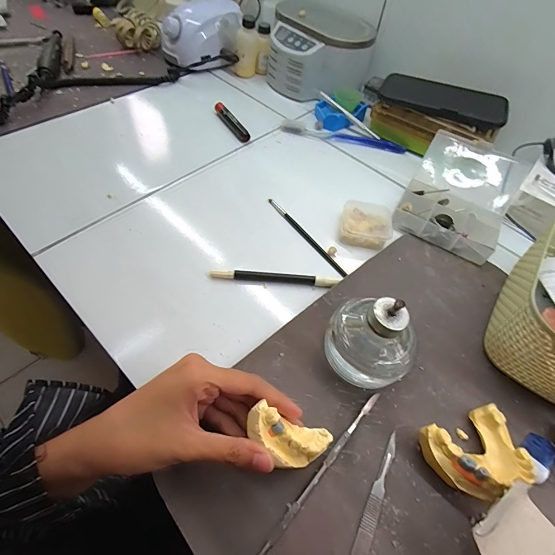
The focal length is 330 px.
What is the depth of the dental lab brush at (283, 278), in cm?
34.1
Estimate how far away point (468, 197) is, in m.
0.374
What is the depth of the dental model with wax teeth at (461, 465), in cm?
24.7
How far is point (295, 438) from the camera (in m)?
0.224
